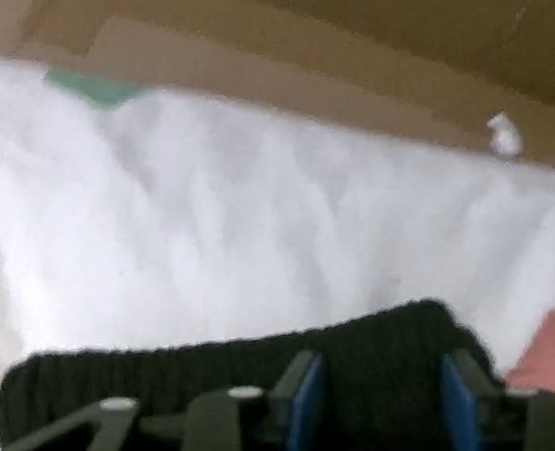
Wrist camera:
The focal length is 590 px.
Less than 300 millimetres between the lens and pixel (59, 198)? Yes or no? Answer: yes
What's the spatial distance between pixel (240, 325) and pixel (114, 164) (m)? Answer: About 0.072 metres, straight-line.
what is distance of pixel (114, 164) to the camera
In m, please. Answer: It's about 0.201 metres away.
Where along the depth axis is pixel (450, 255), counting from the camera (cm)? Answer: Around 20.3 centimetres.
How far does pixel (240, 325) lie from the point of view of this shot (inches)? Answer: The depth is 7.2 inches.
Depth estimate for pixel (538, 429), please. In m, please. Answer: 0.081 metres.
